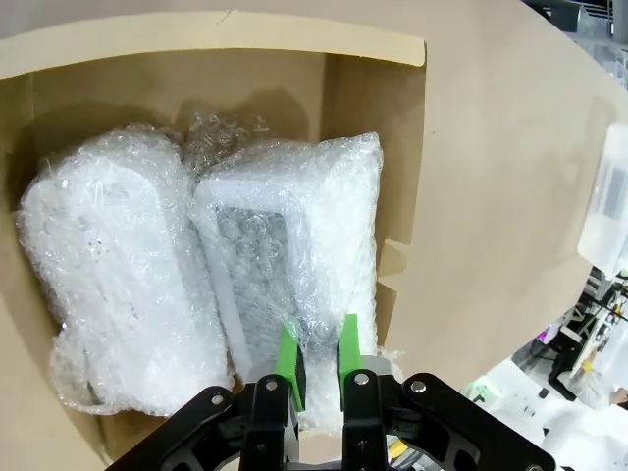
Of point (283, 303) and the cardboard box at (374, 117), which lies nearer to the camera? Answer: point (283, 303)
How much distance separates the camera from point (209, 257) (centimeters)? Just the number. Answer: 14.1
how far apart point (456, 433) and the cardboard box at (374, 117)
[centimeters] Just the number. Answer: 15.9
